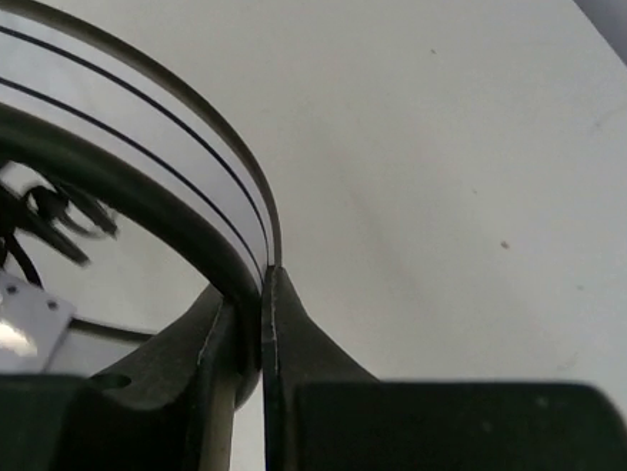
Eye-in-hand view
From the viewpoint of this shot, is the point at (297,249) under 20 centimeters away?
no
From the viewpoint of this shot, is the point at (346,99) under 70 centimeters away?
yes
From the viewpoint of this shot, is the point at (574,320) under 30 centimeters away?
no
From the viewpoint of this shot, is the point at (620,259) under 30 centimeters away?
no
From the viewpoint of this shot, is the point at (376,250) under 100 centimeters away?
yes
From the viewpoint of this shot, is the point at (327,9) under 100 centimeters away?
yes
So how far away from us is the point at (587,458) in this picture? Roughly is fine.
3 centimeters
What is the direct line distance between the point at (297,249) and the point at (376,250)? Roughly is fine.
7 centimeters
